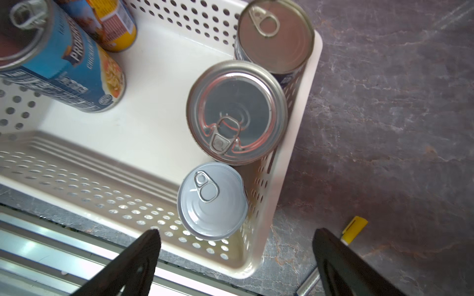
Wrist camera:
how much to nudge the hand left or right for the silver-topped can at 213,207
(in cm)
left by 2.3 cm
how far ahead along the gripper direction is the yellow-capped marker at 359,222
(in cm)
10.3 cm
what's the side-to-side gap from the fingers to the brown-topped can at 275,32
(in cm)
right by 3.7 cm
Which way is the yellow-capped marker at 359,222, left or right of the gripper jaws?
right
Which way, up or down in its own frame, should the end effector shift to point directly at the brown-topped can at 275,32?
up
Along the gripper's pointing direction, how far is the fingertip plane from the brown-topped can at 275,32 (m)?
0.121 m
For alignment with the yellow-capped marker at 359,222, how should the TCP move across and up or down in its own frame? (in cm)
right by 17.6 cm, down by 10.8 cm
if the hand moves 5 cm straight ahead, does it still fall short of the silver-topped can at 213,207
yes
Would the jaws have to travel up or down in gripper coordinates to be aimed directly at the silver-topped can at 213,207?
down
